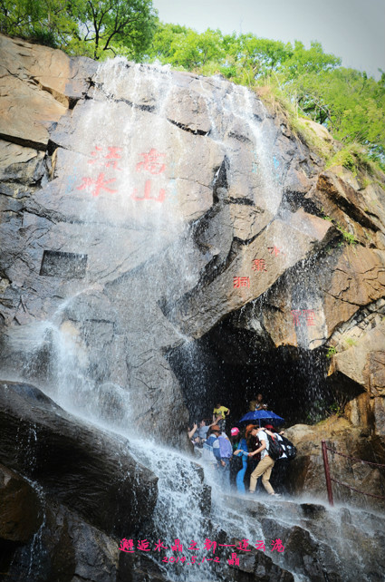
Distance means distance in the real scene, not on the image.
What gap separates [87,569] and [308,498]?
198 inches

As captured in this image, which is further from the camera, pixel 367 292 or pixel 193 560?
pixel 367 292

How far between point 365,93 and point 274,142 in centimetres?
432

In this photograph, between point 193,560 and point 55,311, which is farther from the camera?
point 55,311

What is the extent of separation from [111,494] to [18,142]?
821 centimetres

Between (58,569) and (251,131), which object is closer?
(58,569)

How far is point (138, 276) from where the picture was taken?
7.88m

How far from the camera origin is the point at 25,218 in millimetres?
7824

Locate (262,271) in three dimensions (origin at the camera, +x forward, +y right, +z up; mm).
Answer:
(8875, 1641, 458)

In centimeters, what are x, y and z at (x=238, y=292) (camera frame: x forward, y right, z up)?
(855, 105, -3)

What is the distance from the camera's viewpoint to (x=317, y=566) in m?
5.12

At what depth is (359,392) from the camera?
8.38 m

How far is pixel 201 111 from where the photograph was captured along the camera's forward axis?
34.6 feet

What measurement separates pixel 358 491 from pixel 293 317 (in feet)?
12.7

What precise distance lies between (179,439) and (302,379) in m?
4.73

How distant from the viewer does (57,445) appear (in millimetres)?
3904

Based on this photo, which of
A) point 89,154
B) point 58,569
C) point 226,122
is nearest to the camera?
point 58,569

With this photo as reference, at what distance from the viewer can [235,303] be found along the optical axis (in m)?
8.48

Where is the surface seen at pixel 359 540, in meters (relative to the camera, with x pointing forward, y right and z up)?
(5.76, 2.55, -3.81)

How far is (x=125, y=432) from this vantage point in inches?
240

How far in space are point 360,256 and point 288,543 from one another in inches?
281

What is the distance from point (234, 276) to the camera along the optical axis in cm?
871

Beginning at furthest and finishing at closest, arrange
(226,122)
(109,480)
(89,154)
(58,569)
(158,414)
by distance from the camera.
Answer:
(226,122), (89,154), (158,414), (109,480), (58,569)
